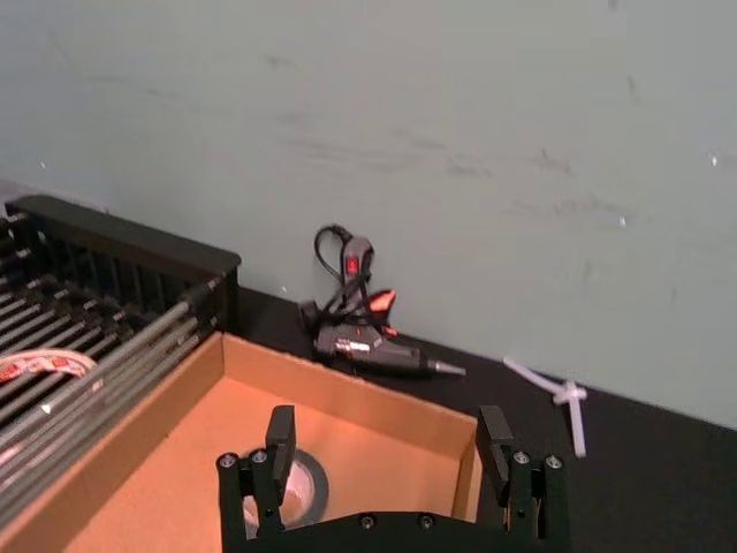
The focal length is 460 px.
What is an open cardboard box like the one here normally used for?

It is normally used for holding, storing or shipping things.

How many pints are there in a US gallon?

There are eight pints in a US gallon.

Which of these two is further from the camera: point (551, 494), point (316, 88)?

point (316, 88)

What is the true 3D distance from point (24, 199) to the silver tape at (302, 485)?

about 33.3 centimetres

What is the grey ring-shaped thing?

A roll of tape

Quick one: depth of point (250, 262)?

about 45.0 centimetres

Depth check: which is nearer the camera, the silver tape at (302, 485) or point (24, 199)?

the silver tape at (302, 485)

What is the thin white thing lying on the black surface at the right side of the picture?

It looks like a white plastic zip tie looped into a knot.

